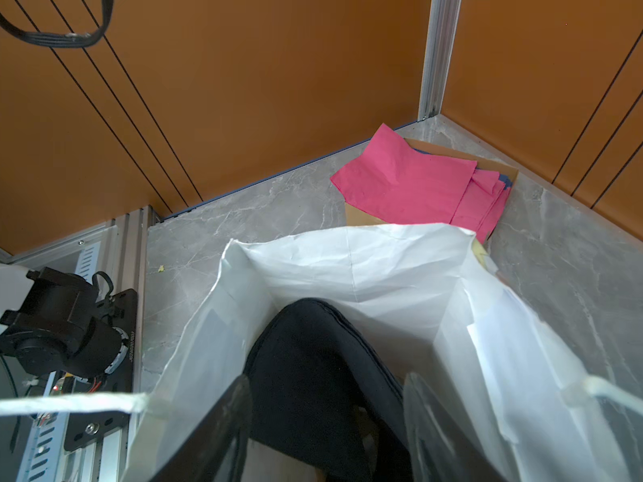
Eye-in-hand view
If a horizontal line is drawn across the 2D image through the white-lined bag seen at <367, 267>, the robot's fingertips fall below it.
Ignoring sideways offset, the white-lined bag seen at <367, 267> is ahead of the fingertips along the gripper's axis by 54mm.
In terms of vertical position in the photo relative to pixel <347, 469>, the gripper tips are further up.
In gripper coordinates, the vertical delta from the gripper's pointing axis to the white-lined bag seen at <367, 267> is 13mm up.
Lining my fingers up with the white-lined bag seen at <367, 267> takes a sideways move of 19mm right.
